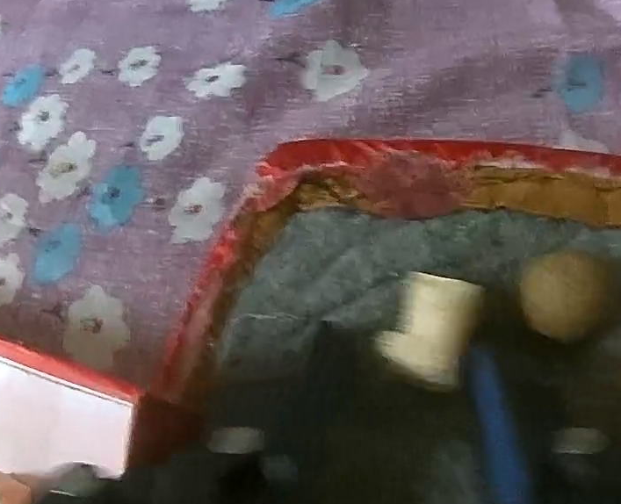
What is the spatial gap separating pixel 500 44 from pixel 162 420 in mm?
146

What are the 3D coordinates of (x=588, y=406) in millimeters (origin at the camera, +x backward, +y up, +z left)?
(-111, -37, -63)

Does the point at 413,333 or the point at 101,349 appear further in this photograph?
the point at 101,349

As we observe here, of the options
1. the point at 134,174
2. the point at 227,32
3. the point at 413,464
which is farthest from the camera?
the point at 227,32

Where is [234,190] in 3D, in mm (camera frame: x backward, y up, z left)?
(-158, 18, 23)

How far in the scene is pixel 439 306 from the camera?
118 mm

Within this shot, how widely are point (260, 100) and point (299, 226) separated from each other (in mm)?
53

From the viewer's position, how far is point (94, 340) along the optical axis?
0.474 ft

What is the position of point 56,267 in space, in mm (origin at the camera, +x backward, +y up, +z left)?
(-156, -6, 80)

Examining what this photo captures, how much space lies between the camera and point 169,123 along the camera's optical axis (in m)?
0.17

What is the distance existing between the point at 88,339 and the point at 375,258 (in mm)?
84

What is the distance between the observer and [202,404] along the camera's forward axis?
0.410ft

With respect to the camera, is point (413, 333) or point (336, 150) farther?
point (336, 150)

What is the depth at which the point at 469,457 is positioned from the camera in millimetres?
113

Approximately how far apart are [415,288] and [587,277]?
3.9 cm

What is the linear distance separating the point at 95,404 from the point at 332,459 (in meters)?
0.06

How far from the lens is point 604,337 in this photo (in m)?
0.12

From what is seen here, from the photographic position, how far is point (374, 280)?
131 millimetres

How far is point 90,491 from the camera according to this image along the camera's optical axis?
0.08 m

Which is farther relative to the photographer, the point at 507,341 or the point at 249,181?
the point at 249,181

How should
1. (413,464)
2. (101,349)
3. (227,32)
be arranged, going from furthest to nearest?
(227,32) > (101,349) > (413,464)

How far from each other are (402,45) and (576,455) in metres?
0.14

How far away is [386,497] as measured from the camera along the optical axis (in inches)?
4.42
